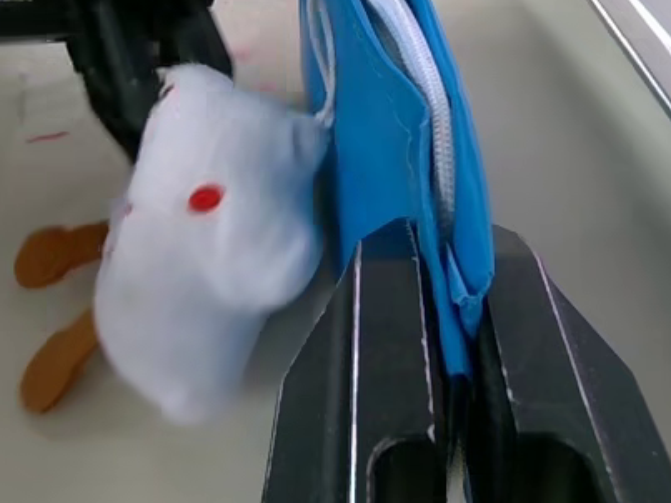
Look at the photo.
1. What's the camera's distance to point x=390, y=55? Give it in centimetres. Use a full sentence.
The camera sees point x=390, y=55 at a depth of 10.1 cm.
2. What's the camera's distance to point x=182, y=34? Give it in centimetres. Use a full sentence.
From the viewpoint of this photo, point x=182, y=34 is 18.7 cm away.
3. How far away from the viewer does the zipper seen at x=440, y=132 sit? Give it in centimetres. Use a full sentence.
The scene depth at the zipper seen at x=440, y=132 is 8.2 cm.
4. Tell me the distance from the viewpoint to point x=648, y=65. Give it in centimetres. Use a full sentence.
The estimated depth of point x=648, y=65 from the camera is 16.9 cm.
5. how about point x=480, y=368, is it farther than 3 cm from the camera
yes
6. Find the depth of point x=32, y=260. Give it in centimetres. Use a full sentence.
The z-distance from the camera to point x=32, y=260 is 20.2 cm.
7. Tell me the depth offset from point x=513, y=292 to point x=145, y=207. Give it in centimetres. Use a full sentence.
How much farther point x=145, y=207 is than point x=513, y=292 from the camera: 7.5 cm.
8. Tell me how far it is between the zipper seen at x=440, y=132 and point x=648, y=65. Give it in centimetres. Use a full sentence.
Measured in 3D, the distance from the zipper seen at x=440, y=132 to point x=648, y=65 is 11.8 cm.
